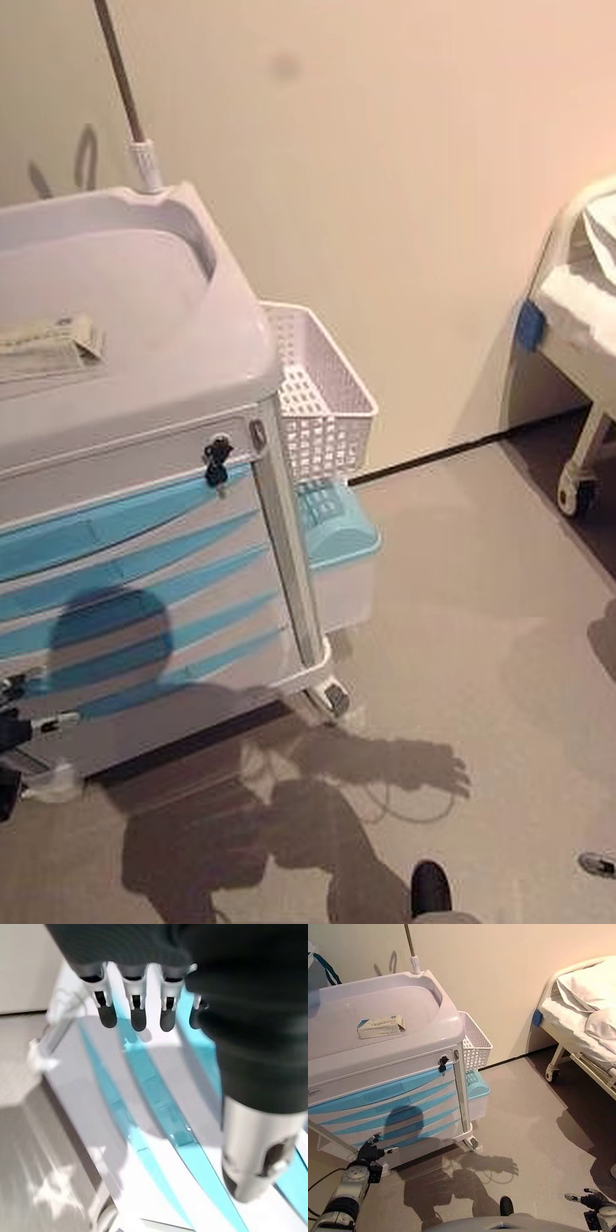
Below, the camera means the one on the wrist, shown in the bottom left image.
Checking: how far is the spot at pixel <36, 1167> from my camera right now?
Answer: Around 49.5 cm.
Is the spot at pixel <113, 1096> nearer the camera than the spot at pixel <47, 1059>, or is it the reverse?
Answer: The spot at pixel <113, 1096> is in front.
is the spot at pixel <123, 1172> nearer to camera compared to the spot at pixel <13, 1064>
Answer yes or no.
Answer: Yes
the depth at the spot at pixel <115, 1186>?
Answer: Looks like 37.9 cm.
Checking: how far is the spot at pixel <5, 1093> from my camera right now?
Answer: That's 53.2 cm.
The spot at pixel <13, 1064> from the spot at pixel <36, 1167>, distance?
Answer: Around 29.4 cm, point to point.
